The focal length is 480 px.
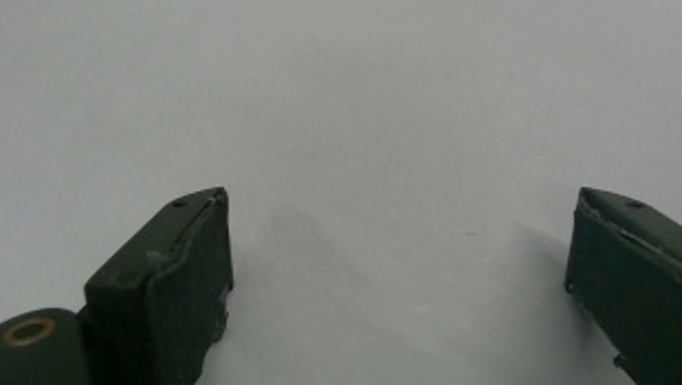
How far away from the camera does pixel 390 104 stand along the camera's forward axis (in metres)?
0.151

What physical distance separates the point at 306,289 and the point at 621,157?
0.334ft

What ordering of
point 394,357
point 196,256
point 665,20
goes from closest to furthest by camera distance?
point 196,256 < point 394,357 < point 665,20

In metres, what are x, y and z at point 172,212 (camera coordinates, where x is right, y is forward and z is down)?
(-0.031, 0.089, 0.004)

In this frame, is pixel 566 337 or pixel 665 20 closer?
pixel 566 337

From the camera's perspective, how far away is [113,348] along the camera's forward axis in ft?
0.227

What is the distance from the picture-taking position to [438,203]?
0.135 m

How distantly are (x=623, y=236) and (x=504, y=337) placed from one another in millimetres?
49

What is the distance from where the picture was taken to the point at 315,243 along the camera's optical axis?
13.0 centimetres

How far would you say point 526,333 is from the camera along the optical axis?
0.118m

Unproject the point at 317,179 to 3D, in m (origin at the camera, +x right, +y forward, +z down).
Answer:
(-0.007, 0.139, -0.004)

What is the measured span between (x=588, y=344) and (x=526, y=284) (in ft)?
0.069

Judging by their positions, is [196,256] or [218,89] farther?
[218,89]

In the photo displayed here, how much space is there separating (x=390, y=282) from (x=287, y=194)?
3.8cm

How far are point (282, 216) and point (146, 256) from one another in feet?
0.203

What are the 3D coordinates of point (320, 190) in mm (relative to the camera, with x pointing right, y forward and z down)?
(-6, 137, -1)

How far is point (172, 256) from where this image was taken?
0.245ft

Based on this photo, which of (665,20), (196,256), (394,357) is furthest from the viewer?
(665,20)

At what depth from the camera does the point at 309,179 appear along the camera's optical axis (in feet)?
0.457

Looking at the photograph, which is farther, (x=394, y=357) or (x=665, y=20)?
(x=665, y=20)

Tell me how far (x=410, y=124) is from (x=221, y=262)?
0.252ft

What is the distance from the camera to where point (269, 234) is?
131 millimetres

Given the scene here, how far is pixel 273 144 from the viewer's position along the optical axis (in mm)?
145
